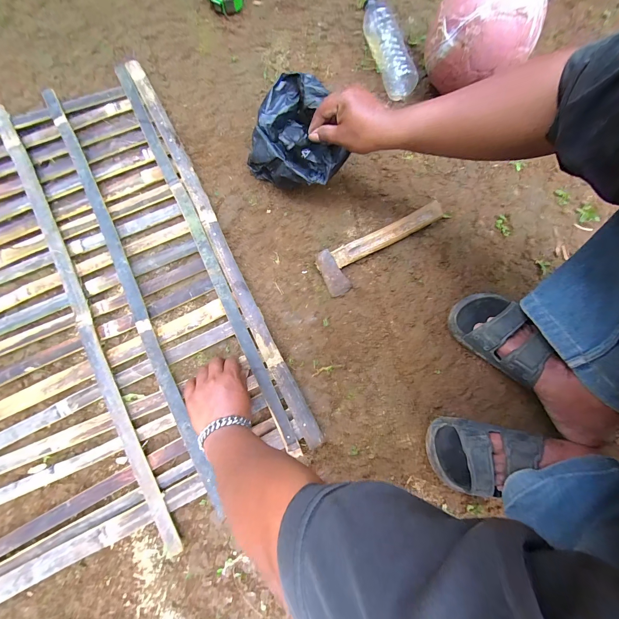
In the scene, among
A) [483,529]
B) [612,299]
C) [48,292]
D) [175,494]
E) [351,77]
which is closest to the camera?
[483,529]

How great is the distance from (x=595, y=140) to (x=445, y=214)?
304mm

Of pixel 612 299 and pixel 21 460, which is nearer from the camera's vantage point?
pixel 612 299

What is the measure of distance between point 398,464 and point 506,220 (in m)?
0.528

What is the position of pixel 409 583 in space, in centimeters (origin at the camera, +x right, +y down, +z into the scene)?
(4.6, 12.6, 12.8)

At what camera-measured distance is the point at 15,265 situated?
1.753ft

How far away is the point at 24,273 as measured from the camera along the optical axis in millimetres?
534

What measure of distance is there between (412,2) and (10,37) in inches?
37.19

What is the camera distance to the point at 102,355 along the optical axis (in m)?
0.484

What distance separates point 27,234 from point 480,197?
93.0 centimetres

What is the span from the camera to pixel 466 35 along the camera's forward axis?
18.68 inches

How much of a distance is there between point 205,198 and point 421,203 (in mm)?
443

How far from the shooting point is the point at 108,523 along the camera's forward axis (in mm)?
448

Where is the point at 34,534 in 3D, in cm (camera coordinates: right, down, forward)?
(-44.1, 36.1, 44.5)

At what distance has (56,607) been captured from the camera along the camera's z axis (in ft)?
1.446

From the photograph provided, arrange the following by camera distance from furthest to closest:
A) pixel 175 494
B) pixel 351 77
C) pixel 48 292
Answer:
pixel 351 77 > pixel 48 292 > pixel 175 494

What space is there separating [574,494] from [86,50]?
1251 mm

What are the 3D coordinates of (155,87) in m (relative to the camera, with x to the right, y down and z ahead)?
(-0.348, -0.500, 0.626)

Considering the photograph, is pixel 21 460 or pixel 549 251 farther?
pixel 549 251

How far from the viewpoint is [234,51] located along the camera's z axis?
645 mm

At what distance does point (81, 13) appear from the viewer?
26.12 inches

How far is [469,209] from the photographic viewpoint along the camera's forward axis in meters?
0.577
